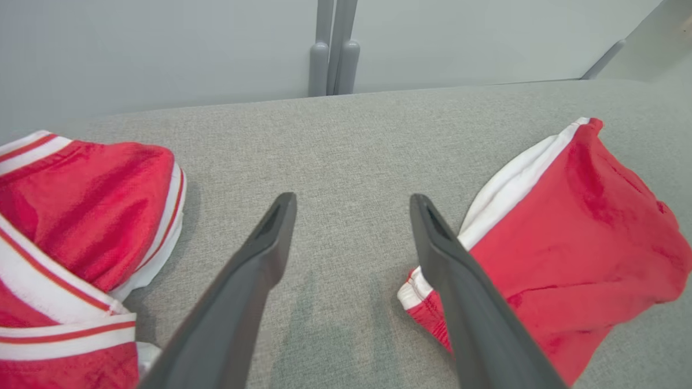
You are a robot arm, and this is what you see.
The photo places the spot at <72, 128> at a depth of 26.1 centimeters.
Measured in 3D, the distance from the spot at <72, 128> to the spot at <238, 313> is 32.5 centimeters.
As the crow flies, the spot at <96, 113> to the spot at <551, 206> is 77.4 centimeters.
